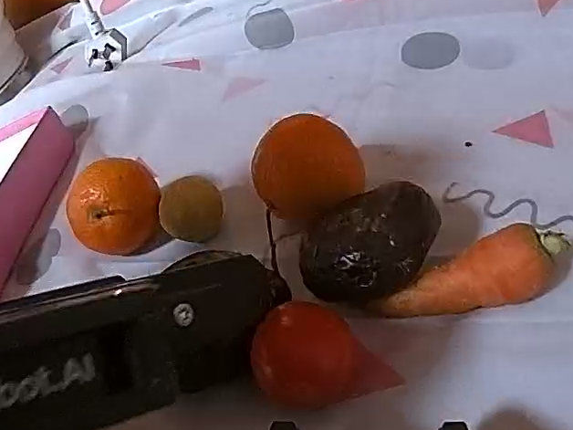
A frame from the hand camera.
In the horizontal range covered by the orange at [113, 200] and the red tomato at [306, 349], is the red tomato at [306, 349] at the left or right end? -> right
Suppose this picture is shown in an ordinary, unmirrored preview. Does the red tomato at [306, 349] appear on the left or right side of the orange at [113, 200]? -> right
